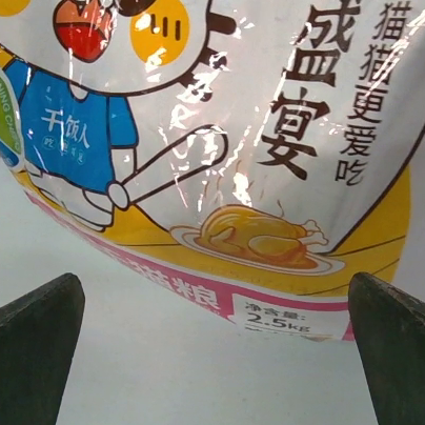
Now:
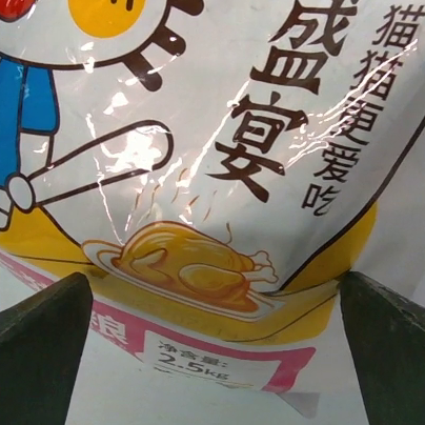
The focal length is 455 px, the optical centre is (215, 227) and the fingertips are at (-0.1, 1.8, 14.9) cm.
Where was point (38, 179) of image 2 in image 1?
[129, 183]
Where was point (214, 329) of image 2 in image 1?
[286, 286]
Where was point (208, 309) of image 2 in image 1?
[278, 270]
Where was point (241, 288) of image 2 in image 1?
[300, 251]
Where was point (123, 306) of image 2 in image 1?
[210, 275]
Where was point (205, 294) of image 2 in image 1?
[272, 258]
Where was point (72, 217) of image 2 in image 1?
[158, 209]
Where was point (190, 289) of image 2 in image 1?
[260, 256]
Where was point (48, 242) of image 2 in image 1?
[144, 231]
